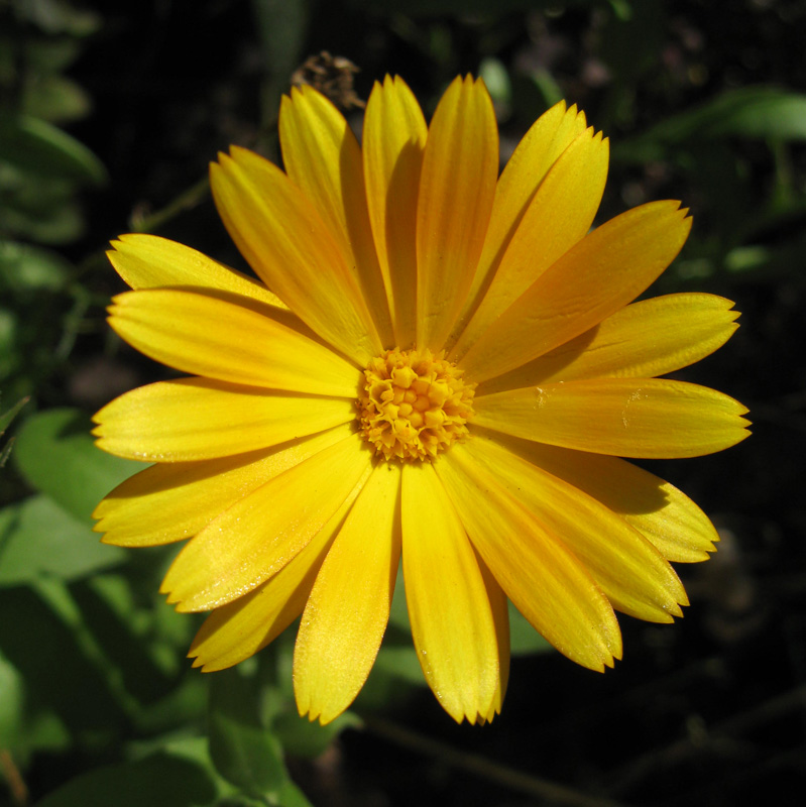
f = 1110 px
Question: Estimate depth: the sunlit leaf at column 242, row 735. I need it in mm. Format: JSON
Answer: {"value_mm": 115}

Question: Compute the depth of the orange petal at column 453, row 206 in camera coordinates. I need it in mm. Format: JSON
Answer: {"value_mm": 102}

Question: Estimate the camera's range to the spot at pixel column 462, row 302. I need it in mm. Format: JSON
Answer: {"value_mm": 114}

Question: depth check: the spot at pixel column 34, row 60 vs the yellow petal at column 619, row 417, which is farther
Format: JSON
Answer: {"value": "spot at pixel column 34, row 60"}

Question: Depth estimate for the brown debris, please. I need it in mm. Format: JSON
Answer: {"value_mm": 112}

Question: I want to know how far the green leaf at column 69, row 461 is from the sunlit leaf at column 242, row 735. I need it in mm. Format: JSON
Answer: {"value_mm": 33}

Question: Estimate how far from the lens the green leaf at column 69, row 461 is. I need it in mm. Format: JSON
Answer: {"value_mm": 114}

